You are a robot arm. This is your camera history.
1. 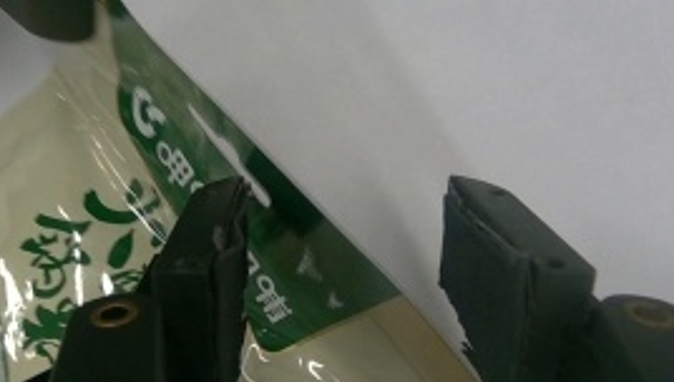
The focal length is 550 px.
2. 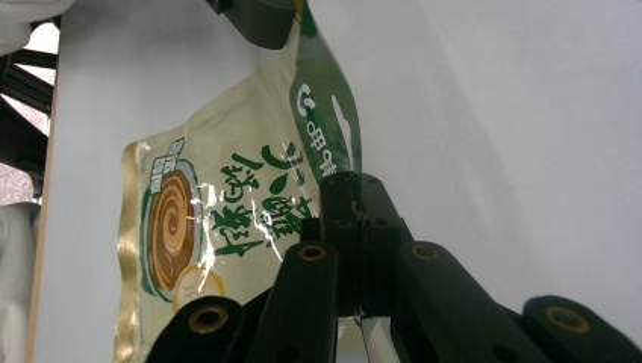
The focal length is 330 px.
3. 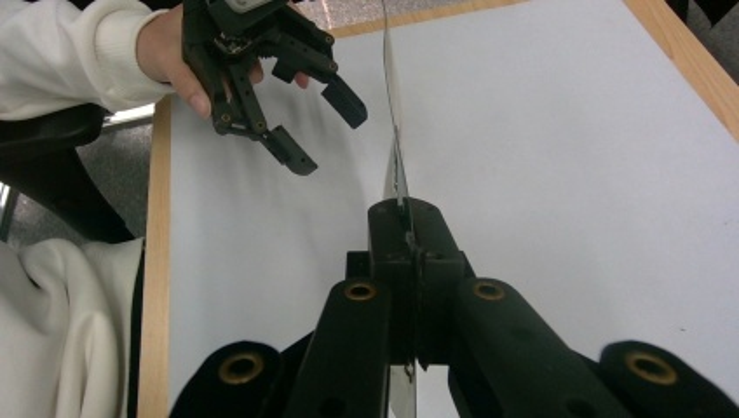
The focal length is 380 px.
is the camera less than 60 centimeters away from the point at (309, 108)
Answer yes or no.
yes
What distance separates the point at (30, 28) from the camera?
approx. 29.7 centimeters
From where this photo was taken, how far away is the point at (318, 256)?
approx. 30.9 centimeters
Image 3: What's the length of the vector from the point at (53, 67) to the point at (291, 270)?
approx. 25.6 centimeters
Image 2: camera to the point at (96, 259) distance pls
approx. 18.5 centimeters
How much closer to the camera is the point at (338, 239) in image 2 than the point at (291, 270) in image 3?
22.6 centimeters
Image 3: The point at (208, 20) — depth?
approx. 24.6 centimeters
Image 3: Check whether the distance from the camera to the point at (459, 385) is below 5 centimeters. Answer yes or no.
no
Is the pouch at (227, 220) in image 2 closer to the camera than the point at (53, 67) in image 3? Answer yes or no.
yes
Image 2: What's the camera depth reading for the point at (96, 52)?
approx. 23.7 centimeters
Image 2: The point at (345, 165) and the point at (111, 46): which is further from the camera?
the point at (111, 46)
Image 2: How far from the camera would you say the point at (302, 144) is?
approx. 16.3 centimeters
